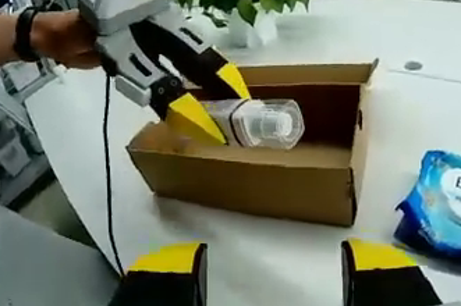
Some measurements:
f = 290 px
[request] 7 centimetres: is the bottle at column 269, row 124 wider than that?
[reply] No.
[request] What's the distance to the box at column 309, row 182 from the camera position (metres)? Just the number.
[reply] 0.27
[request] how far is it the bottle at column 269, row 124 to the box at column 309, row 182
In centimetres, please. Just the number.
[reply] 11
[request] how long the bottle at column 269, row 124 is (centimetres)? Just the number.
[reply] 6
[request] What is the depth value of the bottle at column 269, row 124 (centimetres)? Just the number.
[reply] 19
